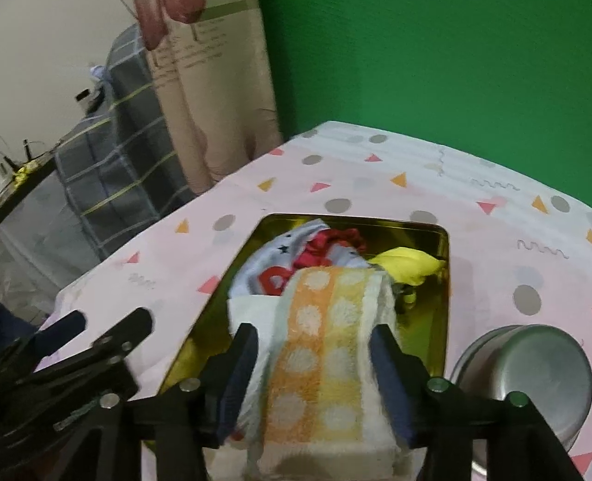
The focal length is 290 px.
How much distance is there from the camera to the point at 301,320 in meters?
0.140

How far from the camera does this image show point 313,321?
0.138 metres

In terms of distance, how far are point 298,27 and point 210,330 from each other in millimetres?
595

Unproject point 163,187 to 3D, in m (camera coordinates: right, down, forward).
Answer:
(-0.380, -0.153, 0.741)

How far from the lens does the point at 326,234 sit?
0.730 feet

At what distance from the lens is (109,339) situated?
0.123 m

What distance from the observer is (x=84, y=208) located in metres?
0.632

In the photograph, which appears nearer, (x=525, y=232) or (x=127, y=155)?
(x=525, y=232)

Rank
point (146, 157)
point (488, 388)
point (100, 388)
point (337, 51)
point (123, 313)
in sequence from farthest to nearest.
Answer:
point (146, 157) → point (337, 51) → point (123, 313) → point (488, 388) → point (100, 388)

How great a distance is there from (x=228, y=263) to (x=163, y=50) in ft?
1.352

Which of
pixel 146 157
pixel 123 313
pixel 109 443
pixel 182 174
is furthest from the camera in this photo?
pixel 182 174

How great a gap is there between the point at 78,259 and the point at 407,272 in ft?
2.848

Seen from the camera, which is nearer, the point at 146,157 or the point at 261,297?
the point at 261,297

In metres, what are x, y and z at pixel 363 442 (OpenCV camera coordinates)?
(0.024, 0.074, 0.083)

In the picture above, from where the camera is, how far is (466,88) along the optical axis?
316 millimetres

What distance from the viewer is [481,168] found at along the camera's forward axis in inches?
13.21

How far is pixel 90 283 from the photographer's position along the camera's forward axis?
35.0 centimetres

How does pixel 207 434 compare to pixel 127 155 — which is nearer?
pixel 207 434

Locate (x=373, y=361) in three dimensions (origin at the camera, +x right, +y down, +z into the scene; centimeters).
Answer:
(3.1, 4.9, 10.6)

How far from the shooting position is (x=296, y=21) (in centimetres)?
47.4

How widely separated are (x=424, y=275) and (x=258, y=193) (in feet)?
0.914

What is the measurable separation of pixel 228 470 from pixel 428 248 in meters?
0.230

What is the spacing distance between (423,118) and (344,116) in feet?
0.607
